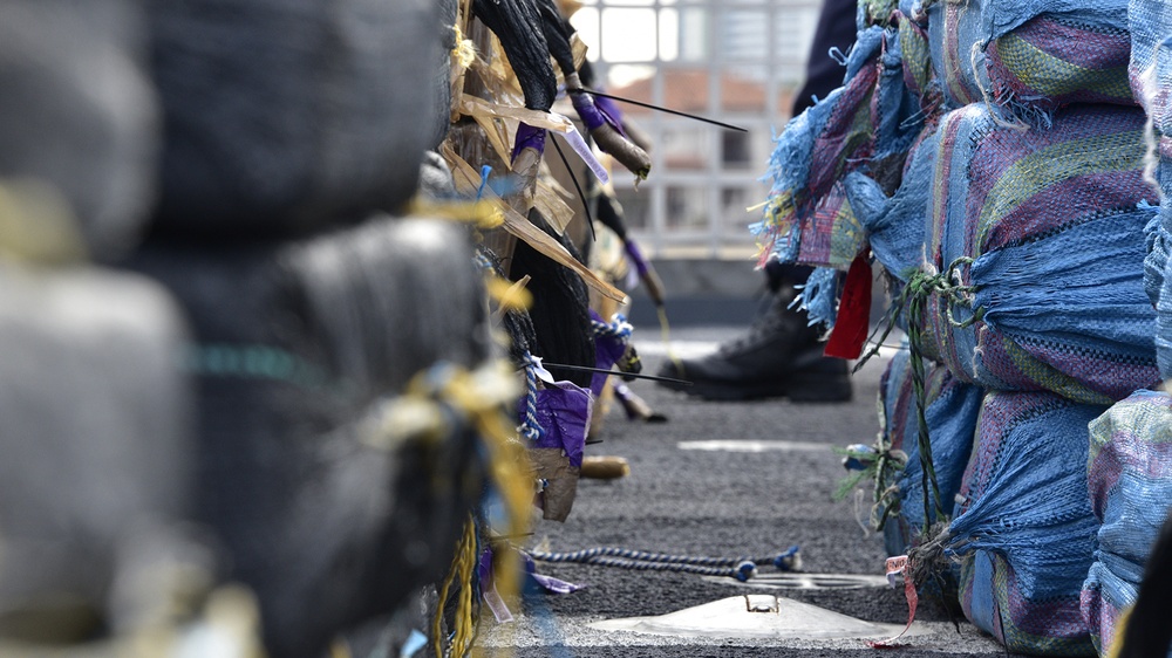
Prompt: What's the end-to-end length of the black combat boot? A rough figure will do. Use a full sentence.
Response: The real-world length of the black combat boot comes to approximately 0.3 metres.

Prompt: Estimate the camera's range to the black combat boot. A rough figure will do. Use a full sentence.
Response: The distance from the camera to the black combat boot is 3.9 metres.

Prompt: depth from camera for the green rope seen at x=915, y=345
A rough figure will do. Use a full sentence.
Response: The distance from the camera to the green rope seen at x=915, y=345 is 2.1 metres.

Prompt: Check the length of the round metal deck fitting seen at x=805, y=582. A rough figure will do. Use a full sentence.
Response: Judging from the image, the round metal deck fitting seen at x=805, y=582 is about 0.2 metres long.

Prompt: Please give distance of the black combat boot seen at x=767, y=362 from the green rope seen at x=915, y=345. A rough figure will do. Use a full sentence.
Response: A straight line from the black combat boot seen at x=767, y=362 to the green rope seen at x=915, y=345 would be 1.9 metres long.

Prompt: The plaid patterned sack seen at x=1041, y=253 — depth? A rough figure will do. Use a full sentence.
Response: The plaid patterned sack seen at x=1041, y=253 has a depth from the camera of 2.0 metres.

